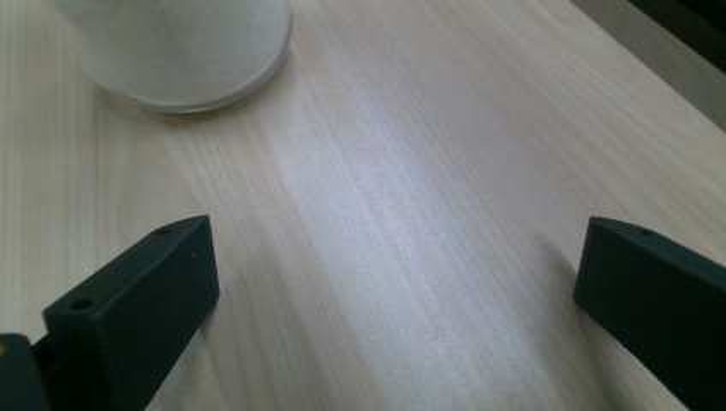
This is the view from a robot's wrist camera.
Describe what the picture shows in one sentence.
A gripper's two dark jaws are held open over a light wood-grain surface, with the bottom of a pale, rounded object near the top left.
Is it more than 4 inches from the camera to the point at (184, 47)? Format: JSON
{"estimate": true}
What depth does the camera see the spot at (245, 182) at, in inches? No need to be exact. Format: JSON
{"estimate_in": 6}
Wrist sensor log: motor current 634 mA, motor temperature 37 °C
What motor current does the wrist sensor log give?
634 mA
Please compare the spot at (466, 108) and the spot at (435, 302) and say which is nearer to the camera. Format: JSON
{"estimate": "spot at (435, 302)"}
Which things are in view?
Two dark gripper jaws, a light wood-grain surface, and part of a pale rounded object.
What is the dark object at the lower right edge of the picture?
One of the gripper's jaws
Depth order question: does the spot at (266, 278) come after the spot at (208, 89) going away from the camera? Format: JSON
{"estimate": false}
